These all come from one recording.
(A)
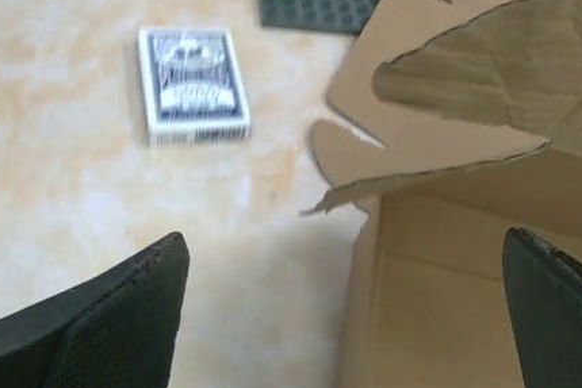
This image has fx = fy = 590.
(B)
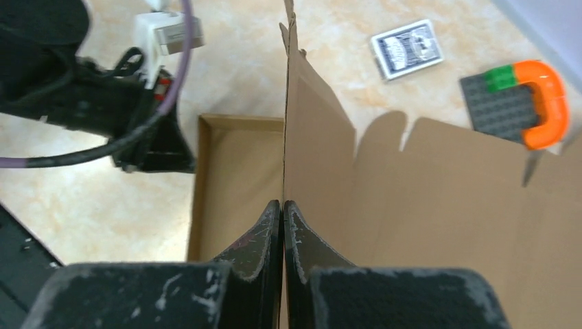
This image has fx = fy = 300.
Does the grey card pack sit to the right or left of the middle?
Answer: Right
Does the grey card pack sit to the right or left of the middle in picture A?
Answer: Left
